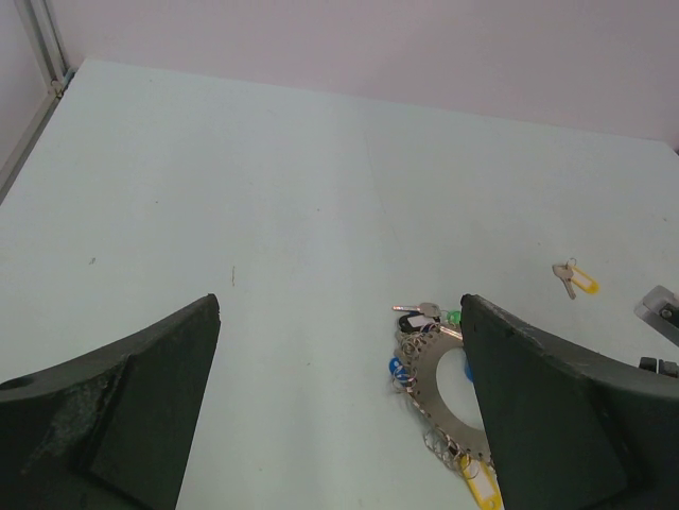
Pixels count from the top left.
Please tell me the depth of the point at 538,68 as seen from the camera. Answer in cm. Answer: 68.8 cm.
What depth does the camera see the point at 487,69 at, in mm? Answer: 683 mm.
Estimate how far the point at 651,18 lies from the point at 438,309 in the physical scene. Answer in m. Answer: 0.592 m.
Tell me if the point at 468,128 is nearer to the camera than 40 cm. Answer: Nope.
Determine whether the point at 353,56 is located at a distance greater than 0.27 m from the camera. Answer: Yep.
